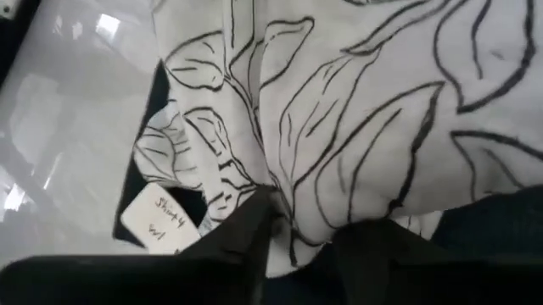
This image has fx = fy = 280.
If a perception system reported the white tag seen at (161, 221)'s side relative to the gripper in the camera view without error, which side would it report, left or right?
left

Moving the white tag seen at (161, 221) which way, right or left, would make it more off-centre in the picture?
left

